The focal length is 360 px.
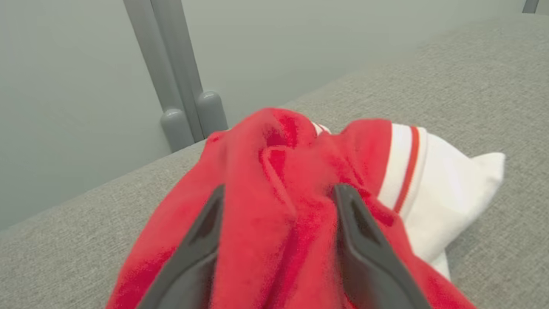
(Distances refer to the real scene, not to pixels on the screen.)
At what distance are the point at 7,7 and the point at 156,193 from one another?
311 millimetres

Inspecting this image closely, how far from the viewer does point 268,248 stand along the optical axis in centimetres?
8.5

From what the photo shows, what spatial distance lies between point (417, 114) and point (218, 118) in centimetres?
40.1

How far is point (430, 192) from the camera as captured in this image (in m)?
0.149

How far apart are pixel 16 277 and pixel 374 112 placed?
0.263 m

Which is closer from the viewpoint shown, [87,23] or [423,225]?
[423,225]

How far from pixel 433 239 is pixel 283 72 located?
0.547 meters

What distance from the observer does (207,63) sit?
22.31 inches

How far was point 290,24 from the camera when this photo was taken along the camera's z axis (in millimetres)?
616

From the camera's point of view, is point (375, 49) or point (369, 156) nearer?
point (369, 156)

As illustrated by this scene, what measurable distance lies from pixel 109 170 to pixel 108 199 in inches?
12.83

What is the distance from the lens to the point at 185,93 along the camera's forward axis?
0.569 meters

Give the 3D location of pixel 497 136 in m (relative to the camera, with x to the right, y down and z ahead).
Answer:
(0.152, -0.012, 0.246)

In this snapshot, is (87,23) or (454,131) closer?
(454,131)

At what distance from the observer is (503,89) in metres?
0.297

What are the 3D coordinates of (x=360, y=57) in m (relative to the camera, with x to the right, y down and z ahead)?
(0.175, -0.197, 0.749)

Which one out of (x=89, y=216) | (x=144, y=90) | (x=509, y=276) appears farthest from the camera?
(x=144, y=90)

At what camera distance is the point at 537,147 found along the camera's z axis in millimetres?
235

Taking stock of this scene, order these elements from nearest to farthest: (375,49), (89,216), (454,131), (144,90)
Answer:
(89,216) → (454,131) → (144,90) → (375,49)

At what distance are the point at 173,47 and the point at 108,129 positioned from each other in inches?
5.88

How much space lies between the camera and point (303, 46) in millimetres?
653

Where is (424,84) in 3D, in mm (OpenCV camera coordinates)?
(130, -60, 317)

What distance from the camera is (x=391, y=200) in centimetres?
14.1
